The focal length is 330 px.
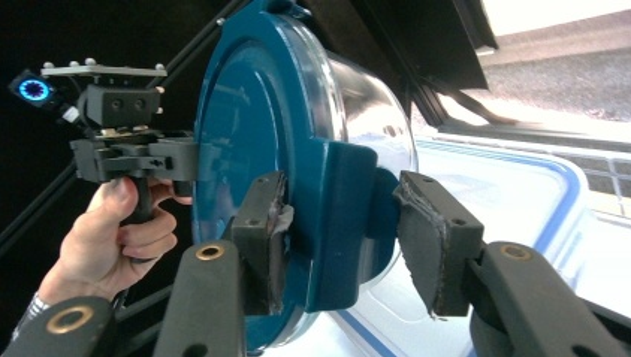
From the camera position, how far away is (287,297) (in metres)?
0.096

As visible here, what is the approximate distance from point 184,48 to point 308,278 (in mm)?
1139

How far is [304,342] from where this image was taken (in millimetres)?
506

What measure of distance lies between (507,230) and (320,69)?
0.374ft

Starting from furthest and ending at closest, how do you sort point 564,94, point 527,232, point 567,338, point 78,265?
1. point 564,94
2. point 78,265
3. point 527,232
4. point 567,338

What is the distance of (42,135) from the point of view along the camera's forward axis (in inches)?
35.54

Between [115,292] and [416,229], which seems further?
[115,292]

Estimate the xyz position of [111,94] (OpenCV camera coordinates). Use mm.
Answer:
(-155, -64, 245)

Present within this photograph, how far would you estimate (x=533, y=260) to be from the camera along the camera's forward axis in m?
0.064

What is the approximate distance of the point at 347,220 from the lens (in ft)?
0.288

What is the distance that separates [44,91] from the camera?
862 mm

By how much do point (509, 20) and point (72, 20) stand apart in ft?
5.938

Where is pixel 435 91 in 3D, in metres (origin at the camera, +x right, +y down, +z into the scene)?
(0.571, -0.412, 1.541)

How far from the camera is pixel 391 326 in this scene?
6.00 inches

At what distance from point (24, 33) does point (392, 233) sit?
1194 mm

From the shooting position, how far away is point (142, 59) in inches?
40.09

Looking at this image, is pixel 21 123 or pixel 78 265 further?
pixel 21 123
